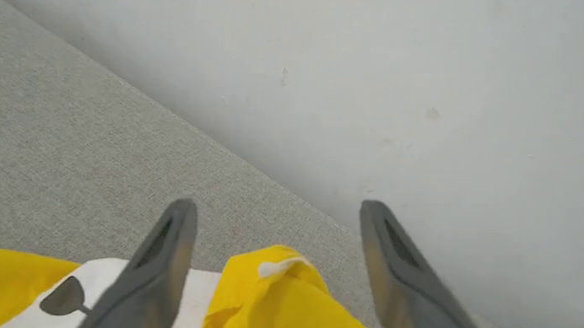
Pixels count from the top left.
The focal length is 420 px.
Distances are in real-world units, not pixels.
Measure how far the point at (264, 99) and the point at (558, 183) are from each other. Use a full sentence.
The direct distance between the point at (264, 99) and the point at (558, 183) works out to 25.5 cm.

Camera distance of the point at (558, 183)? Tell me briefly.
The point at (558, 183) is at a depth of 31.8 cm.

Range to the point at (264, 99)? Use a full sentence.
Seen from the camera, the point at (264, 99) lies at a depth of 40.2 cm.

